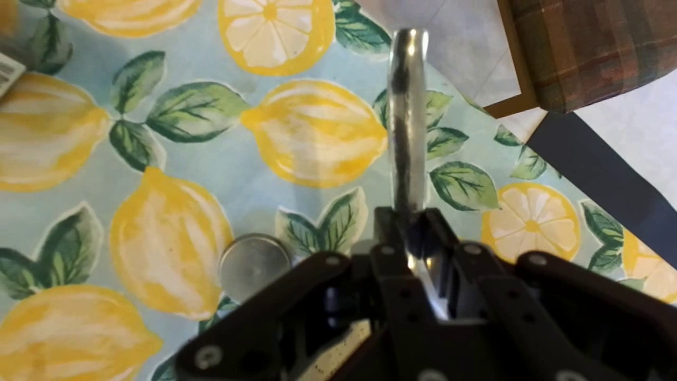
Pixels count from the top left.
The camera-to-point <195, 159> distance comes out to 23.4 centimeters.
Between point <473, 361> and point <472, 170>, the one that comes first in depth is point <473, 361>.
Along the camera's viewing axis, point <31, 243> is 21.6 centimeters out.
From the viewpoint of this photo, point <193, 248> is 23.4 centimeters away.
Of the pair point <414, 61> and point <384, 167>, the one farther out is point <384, 167>.
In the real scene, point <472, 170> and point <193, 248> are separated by 19.0 centimeters, point to point.
